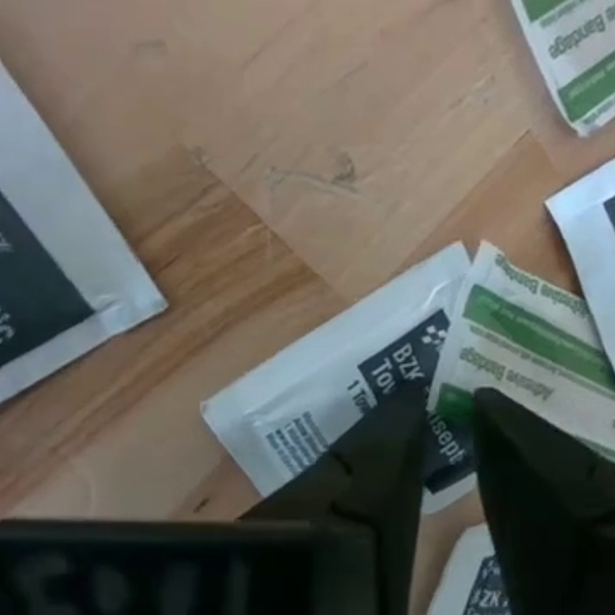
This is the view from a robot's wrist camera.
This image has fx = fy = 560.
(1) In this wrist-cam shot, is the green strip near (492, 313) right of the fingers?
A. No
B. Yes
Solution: B. Yes
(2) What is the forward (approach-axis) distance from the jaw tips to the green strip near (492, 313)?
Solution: 0.008 m
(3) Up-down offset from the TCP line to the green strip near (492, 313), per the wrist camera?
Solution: Up by 0.017 m
